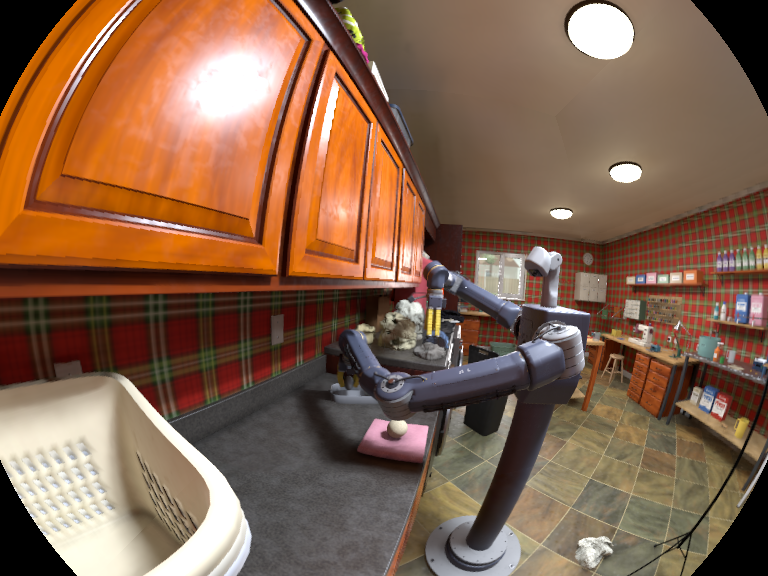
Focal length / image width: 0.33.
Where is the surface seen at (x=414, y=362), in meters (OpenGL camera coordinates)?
(0.142, -0.346, -1.138)

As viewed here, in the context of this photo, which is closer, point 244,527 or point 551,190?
point 244,527

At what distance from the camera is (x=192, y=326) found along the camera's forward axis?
55.7 centimetres

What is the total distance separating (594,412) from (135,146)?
3879 mm

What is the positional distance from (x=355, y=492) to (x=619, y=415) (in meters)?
3.464

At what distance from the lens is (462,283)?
121.9 cm

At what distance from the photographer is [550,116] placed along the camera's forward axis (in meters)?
1.301

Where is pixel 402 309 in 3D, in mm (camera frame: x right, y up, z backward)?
(114, -132, -1556)

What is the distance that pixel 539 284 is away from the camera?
194.87 inches

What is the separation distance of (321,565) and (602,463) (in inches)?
96.70

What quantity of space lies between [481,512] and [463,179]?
3204 mm

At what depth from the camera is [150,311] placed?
429 mm

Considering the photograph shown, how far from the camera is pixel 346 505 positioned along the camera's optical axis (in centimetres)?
42.1

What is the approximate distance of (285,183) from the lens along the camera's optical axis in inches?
16.40

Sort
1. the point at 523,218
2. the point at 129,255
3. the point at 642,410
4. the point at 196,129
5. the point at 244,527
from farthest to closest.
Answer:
the point at 523,218
the point at 642,410
the point at 196,129
the point at 129,255
the point at 244,527

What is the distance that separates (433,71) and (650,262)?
4.597 meters

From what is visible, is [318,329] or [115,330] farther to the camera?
[318,329]

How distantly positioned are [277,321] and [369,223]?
1.667 feet

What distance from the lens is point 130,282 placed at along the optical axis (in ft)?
0.614

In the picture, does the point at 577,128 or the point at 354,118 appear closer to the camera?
the point at 354,118

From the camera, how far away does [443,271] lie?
0.945 m

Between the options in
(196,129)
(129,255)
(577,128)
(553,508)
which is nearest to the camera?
(129,255)

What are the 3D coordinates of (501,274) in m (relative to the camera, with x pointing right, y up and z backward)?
(2.641, 0.303, -5.281)
